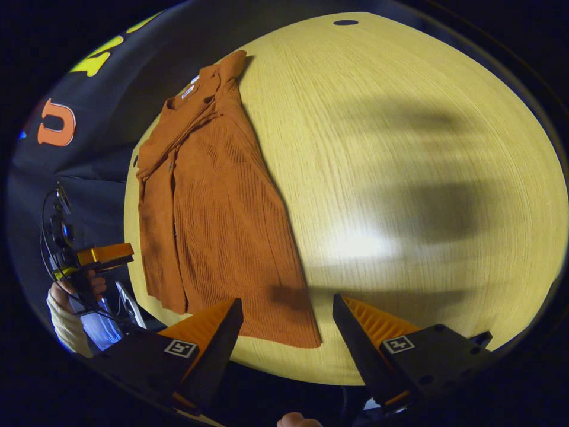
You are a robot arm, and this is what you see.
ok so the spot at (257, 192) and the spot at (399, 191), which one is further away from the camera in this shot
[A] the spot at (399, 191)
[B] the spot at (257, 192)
[B]

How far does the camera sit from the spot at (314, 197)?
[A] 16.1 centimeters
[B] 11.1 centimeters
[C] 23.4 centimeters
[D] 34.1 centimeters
[A]

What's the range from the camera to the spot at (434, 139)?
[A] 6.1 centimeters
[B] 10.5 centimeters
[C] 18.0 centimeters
[B]

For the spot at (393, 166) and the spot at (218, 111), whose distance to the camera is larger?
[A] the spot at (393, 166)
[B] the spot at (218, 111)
[B]

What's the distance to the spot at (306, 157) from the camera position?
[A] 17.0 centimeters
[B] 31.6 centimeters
[A]

